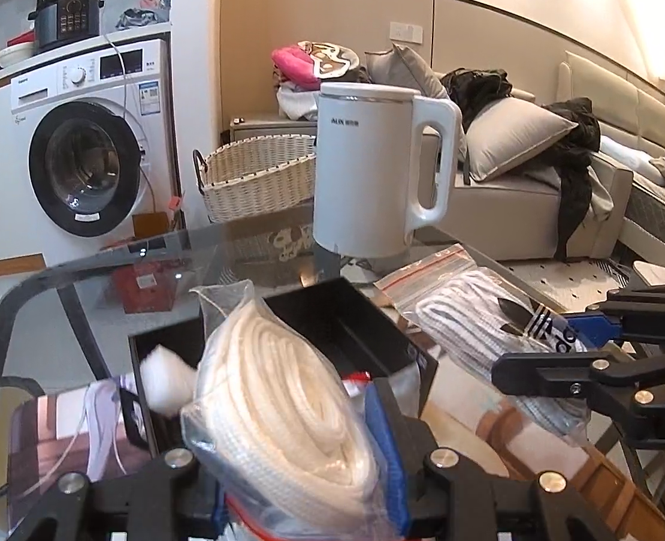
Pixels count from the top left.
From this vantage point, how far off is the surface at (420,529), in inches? 2.4 inches
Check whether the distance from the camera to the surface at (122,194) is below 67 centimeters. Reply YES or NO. NO
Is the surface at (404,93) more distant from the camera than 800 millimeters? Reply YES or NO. NO
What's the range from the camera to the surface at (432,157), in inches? 42.8 inches
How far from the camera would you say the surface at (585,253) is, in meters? 1.458 meters
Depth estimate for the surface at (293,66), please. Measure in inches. 49.7 inches
